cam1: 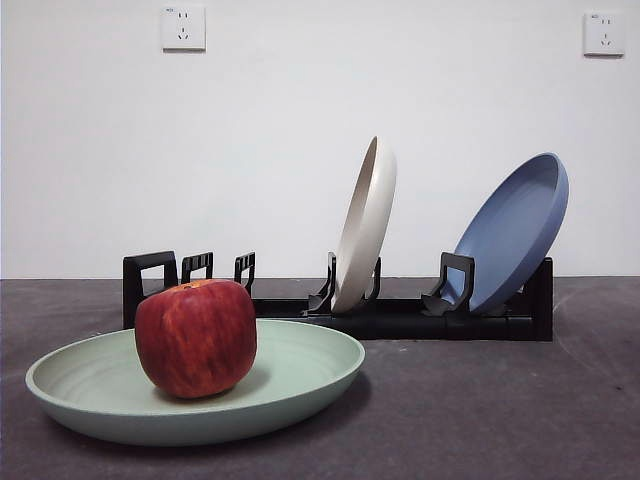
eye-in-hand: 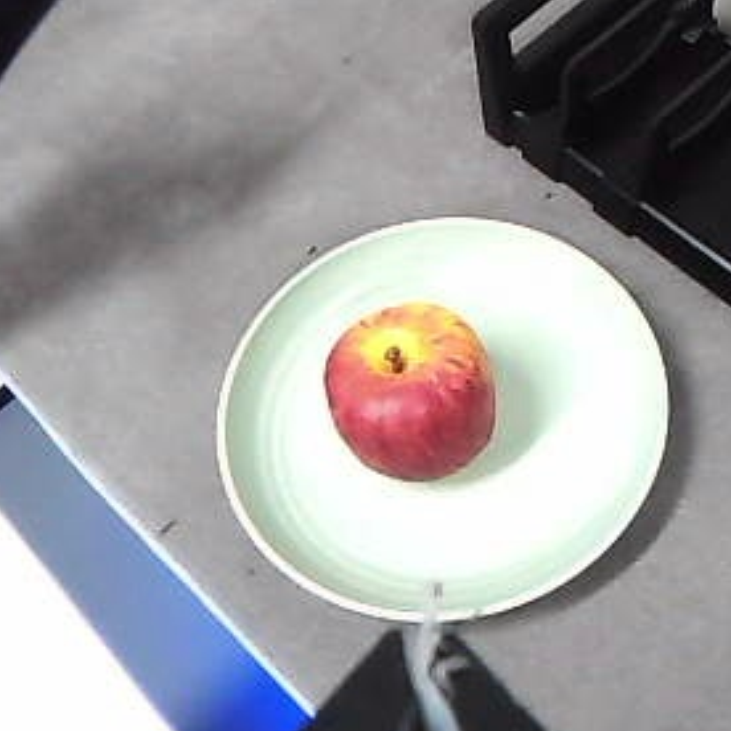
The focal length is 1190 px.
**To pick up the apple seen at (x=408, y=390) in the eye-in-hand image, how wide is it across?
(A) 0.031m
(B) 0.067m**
B

